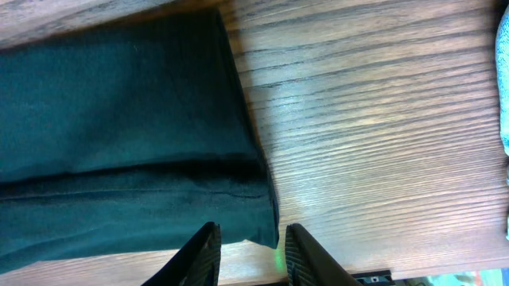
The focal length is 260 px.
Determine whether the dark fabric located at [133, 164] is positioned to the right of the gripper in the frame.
Nope.
